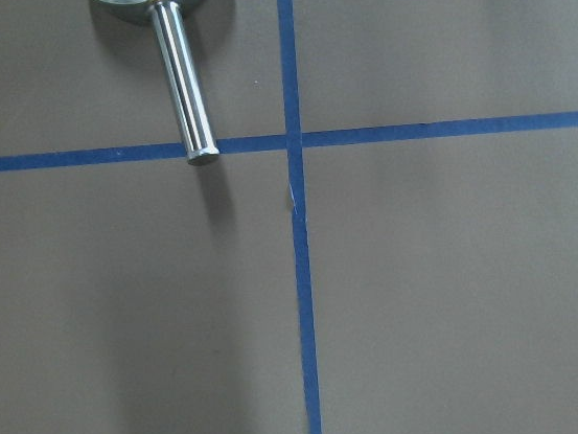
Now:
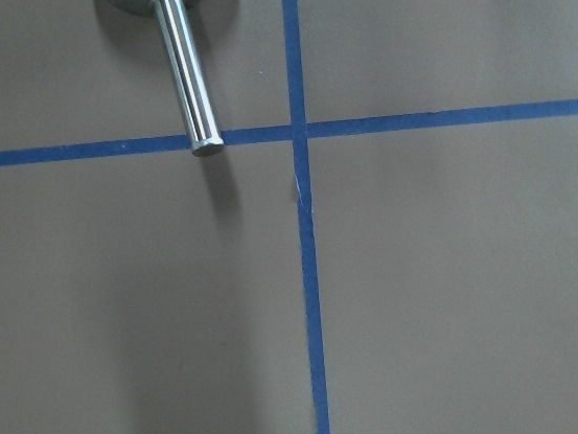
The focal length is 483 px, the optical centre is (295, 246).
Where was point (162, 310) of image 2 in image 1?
[156, 317]
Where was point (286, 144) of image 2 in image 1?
[281, 153]
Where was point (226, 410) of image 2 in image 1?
[219, 417]
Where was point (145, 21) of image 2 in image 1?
[142, 30]
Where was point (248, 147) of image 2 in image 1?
[243, 156]
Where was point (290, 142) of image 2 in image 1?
[284, 151]
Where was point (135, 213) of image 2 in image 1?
[129, 221]
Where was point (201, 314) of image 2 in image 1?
[194, 321]
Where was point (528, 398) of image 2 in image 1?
[518, 407]
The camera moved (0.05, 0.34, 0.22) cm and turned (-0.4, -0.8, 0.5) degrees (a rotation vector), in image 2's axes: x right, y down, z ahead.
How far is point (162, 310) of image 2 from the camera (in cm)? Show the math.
Match in image 1: (156, 317)
Lens distortion: small
Corrected for the turn = (156, 317) rotated by (0.4, 0.8, -0.5) degrees = (164, 314)
Disparity in y = 314 - 310 = 4 px, too small to triangulate
Depth ~ 32.6 cm
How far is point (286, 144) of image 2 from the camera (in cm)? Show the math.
Match in image 1: (281, 153)
Lens distortion: small
Corrected for the turn = (281, 153) rotated by (0.4, 0.8, -0.5) degrees = (287, 150)
Disparity in y = 150 - 144 = 6 px, too small to triangulate
Depth ~ 32.0 cm
